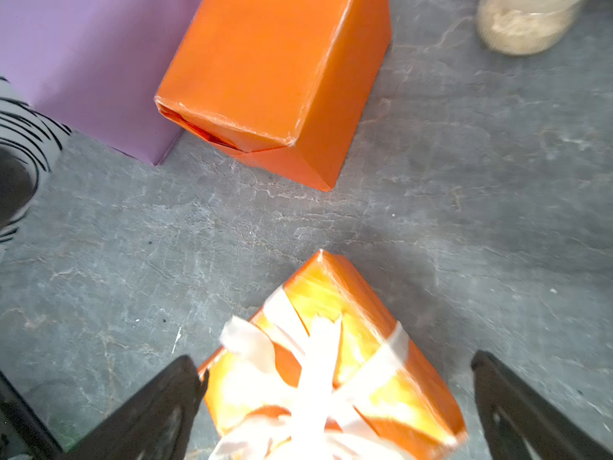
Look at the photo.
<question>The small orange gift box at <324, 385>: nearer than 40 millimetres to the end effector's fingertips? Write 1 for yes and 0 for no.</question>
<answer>0</answer>
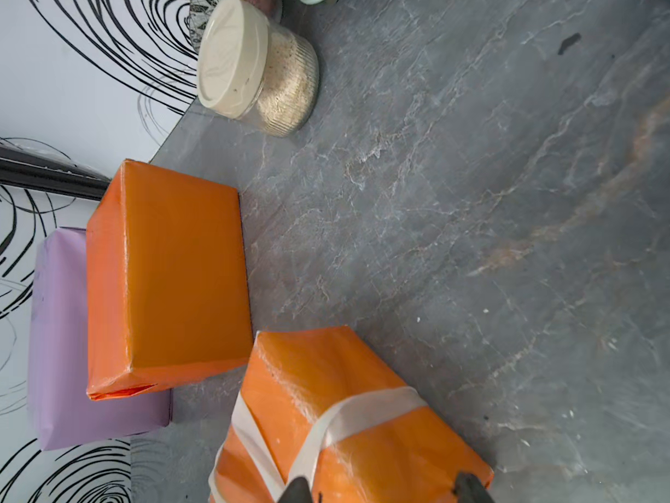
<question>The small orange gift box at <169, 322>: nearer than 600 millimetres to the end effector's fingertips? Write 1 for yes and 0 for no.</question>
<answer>1</answer>
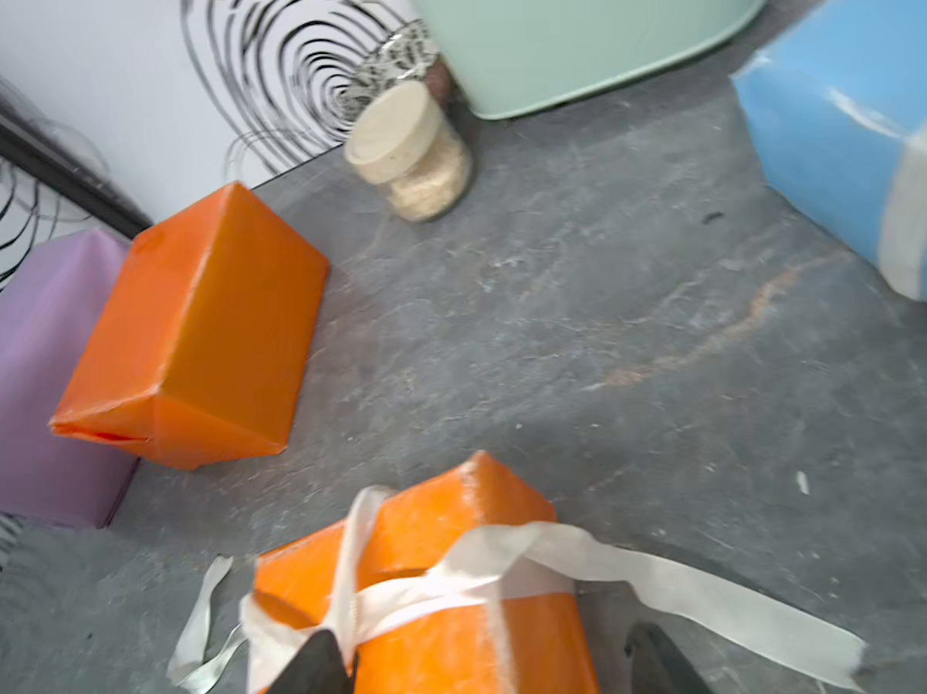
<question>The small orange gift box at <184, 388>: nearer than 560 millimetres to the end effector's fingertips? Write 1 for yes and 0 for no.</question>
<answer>1</answer>
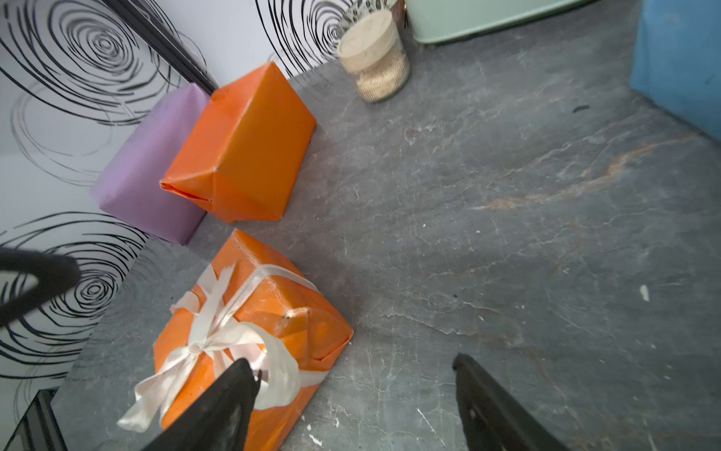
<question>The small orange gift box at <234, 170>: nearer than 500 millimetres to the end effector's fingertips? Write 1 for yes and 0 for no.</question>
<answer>1</answer>
